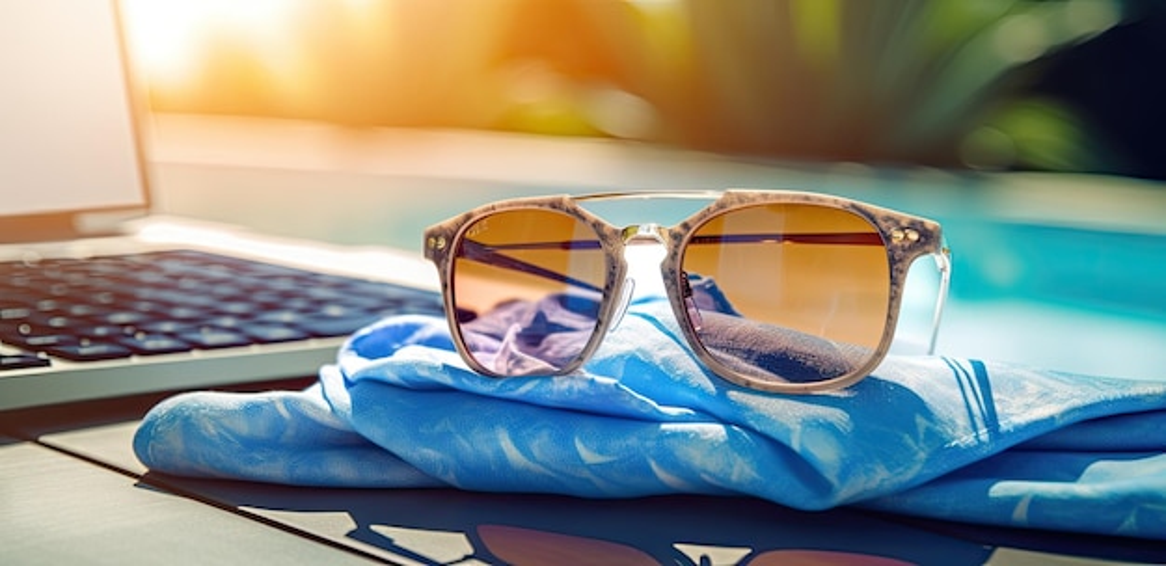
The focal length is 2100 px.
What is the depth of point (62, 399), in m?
0.593
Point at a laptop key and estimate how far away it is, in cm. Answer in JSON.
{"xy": [155, 345], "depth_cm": 62.1}
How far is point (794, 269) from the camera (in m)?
0.565
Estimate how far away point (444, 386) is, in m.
0.548
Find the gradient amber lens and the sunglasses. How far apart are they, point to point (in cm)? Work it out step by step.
Gradient amber lens: pixel (788, 291), depth ≈ 56.5 cm
Sunglasses: pixel (712, 276), depth ≈ 57.1 cm
Difference across the image ≈ 2.1 cm
Depth difference = 57.1 − 56.5 = 0.6 cm
Distance = √(difference across the image² + depth difference²) = √(2.1² + 0.6²) = 2.2 cm
